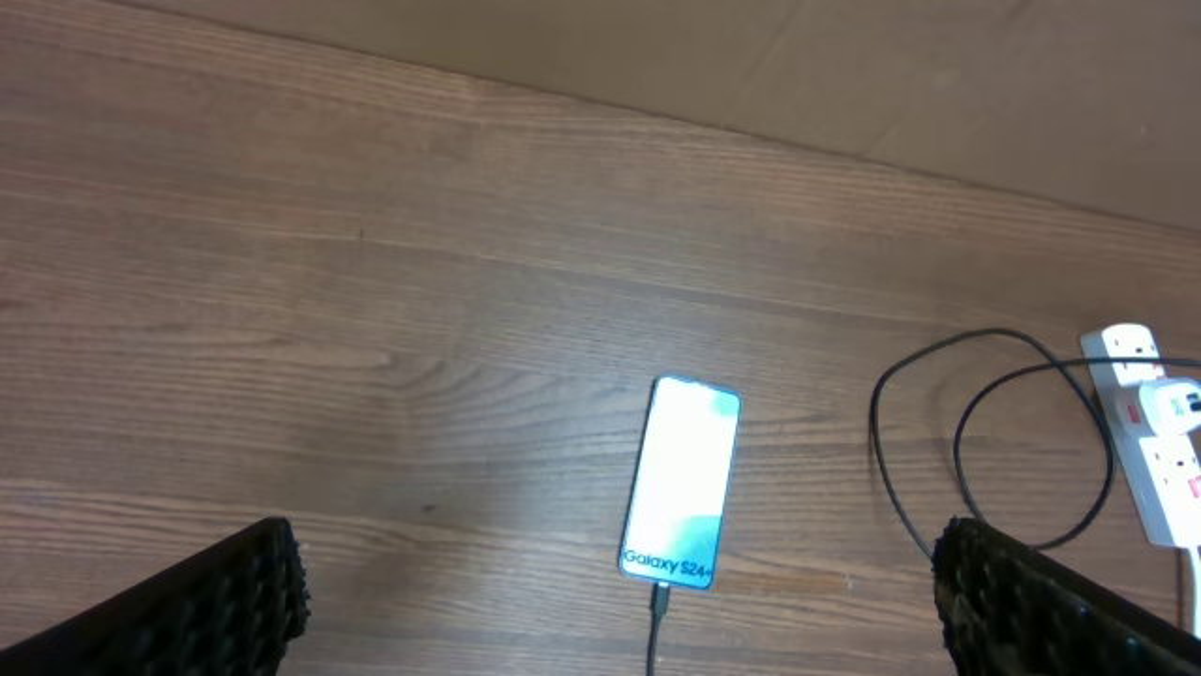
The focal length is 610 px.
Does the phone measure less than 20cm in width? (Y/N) Y
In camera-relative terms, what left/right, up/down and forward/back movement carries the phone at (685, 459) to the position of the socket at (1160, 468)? right by 44.9cm; down by 2.3cm; forward by 6.8cm
